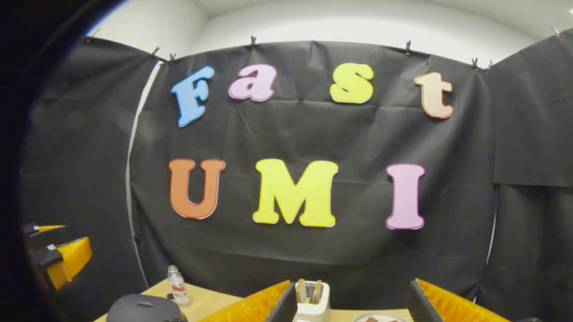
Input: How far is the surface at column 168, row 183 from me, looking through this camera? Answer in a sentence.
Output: The surface at column 168, row 183 lies at roughly 1.032 m from the camera.
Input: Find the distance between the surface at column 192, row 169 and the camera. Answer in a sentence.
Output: The camera depth at the surface at column 192, row 169 is 1.033 m.
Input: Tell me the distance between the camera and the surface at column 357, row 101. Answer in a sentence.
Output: The camera depth at the surface at column 357, row 101 is 0.982 m.
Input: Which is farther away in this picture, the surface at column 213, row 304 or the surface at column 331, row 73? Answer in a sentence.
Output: Comparing the surface at column 213, row 304 with the surface at column 331, row 73, the object at greater depth is the surface at column 331, row 73.
